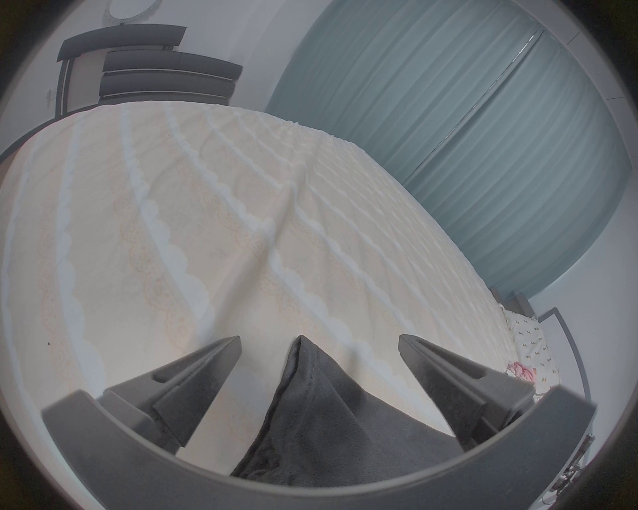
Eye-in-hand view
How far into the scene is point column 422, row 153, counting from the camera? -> About 1140 millimeters from the camera.
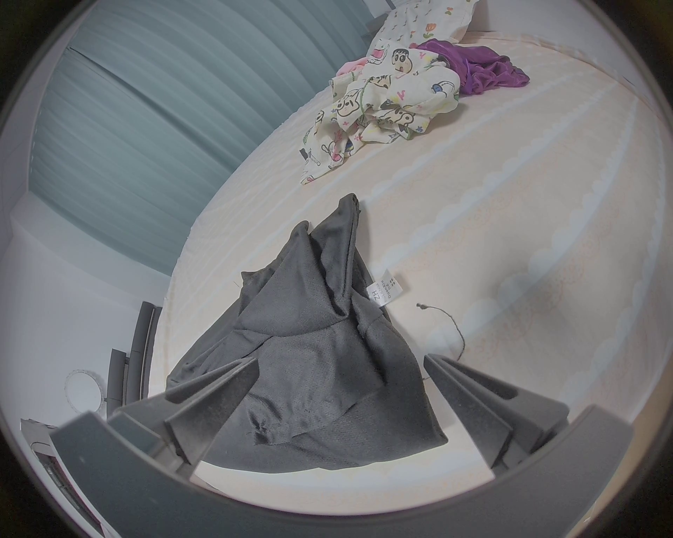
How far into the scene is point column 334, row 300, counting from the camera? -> About 143 millimeters from the camera.
